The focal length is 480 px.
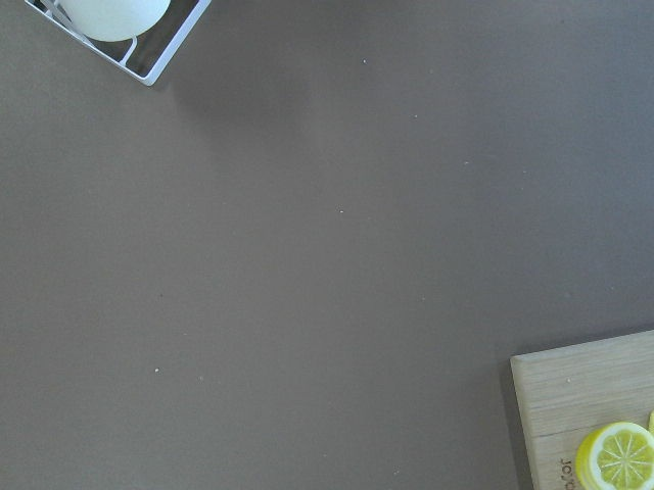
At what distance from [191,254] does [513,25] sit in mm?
352

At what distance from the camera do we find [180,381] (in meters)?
0.400

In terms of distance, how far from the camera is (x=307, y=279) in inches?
16.05

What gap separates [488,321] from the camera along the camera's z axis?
1.340 feet

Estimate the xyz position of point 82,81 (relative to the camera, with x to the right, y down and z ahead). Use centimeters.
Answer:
(-21.5, -14.6, 41.6)

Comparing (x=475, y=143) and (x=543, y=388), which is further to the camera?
(x=475, y=143)

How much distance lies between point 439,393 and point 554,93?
28.4 centimetres

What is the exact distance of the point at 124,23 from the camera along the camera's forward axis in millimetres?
319

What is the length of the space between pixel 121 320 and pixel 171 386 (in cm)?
7.0

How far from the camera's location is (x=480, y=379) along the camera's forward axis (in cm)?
40.5

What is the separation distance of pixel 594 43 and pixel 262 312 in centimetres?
38.4

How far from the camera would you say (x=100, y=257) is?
40.6cm

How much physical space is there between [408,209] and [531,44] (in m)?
0.189

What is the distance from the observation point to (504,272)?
0.412 m

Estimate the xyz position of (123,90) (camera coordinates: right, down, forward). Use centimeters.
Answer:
(-17.9, -13.8, 41.6)

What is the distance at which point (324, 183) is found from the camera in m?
0.414

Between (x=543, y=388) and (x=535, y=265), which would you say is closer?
(x=543, y=388)

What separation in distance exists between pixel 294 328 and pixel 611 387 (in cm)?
26.4

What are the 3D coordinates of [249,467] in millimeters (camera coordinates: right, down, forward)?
(-65, 183, 396)

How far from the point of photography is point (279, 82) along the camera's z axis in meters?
0.420

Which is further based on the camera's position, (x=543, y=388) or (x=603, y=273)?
(x=603, y=273)
